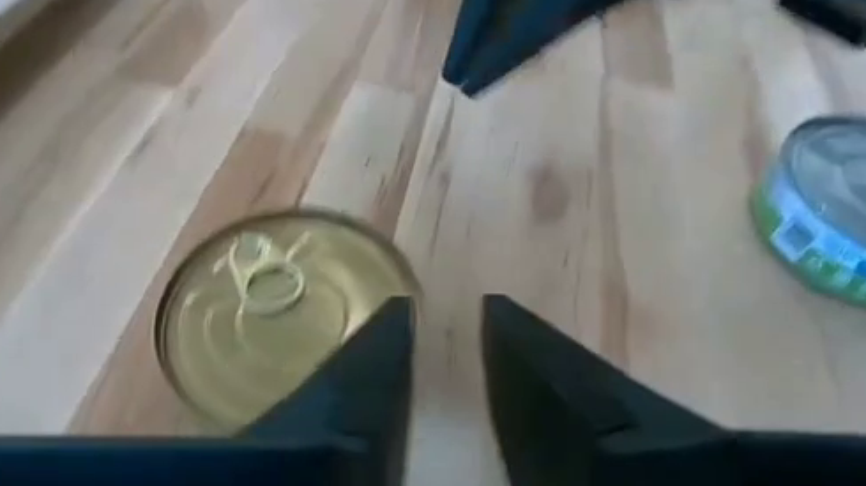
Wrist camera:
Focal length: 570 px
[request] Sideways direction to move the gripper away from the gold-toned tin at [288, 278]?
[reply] right
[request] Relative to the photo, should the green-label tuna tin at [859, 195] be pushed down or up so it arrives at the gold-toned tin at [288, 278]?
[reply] down
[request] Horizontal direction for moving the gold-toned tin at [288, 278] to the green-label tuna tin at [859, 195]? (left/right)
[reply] right
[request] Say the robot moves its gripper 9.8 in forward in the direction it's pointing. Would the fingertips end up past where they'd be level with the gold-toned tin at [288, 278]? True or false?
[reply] true
